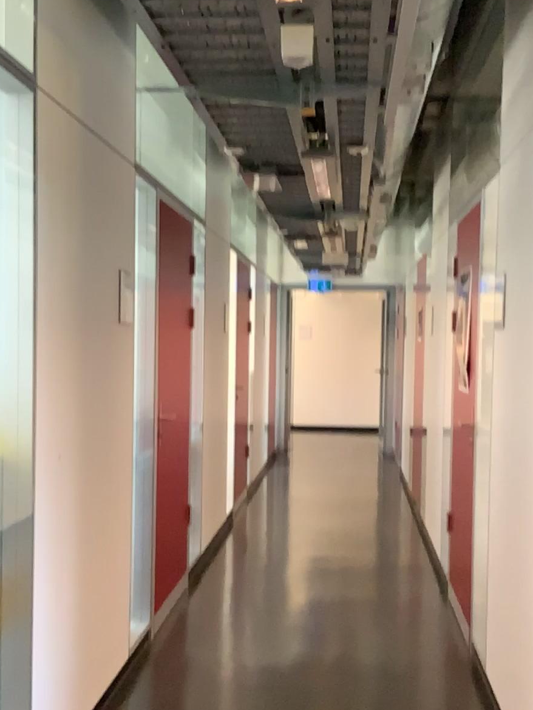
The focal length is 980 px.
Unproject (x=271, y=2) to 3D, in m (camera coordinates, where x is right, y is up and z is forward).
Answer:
(0.01, 0.90, 2.51)

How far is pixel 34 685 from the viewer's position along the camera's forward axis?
9.17 feet

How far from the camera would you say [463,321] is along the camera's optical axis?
4687mm

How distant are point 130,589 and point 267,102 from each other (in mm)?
2174

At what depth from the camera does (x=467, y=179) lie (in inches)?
179

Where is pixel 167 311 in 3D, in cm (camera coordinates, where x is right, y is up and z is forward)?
(-48, 21, 477)

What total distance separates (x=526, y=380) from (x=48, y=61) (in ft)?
6.29

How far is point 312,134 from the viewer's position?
4351mm

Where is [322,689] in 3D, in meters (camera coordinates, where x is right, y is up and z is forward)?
(0.24, -1.43, 4.14)

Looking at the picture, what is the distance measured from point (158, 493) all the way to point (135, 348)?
2.55 ft

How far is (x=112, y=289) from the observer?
3905 mm

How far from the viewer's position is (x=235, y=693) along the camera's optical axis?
13.3 ft

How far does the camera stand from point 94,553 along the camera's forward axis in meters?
3.67

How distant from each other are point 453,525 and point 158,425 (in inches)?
59.8

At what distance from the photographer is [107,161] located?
146 inches

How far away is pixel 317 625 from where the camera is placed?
4.85 meters
